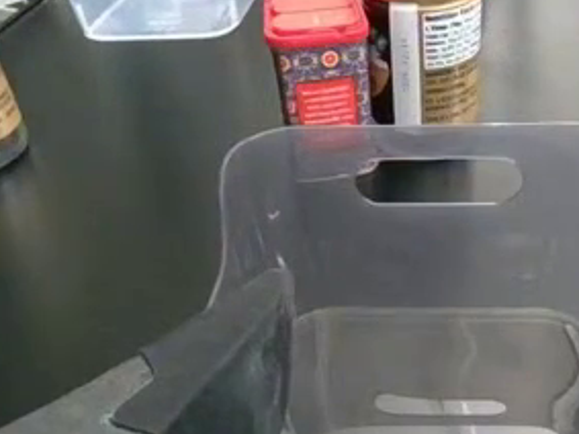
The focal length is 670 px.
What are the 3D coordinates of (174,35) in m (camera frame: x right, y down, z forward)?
(-0.086, -0.140, 0.519)

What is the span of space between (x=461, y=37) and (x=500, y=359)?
0.515 feet

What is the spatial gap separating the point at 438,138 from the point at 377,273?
0.06m

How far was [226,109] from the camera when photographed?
0.42m

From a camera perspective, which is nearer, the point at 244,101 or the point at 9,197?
the point at 9,197

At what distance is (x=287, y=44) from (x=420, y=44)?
0.208 feet

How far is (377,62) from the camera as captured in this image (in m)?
0.32

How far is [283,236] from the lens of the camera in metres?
0.24

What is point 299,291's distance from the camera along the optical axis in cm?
26.1

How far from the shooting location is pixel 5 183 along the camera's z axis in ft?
1.26

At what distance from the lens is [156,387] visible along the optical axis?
0.07 metres

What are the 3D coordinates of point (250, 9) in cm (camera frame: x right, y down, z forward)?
(-3.0, -17.1, 54.2)

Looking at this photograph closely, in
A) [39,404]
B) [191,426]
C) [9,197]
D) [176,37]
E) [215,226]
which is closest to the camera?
[191,426]

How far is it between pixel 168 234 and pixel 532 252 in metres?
0.17

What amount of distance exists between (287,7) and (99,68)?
0.701 feet

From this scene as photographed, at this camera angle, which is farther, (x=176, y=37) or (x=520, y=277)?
(x=176, y=37)

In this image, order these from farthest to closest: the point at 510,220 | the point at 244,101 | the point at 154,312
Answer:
the point at 244,101 → the point at 154,312 → the point at 510,220

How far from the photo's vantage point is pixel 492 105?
1.233ft

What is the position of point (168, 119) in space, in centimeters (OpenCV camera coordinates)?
(-7.2, -6.0, 41.5)

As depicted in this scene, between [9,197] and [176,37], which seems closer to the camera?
[9,197]

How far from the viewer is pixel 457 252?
244 millimetres

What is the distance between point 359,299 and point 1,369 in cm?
14.2

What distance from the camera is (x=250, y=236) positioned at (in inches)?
9.14
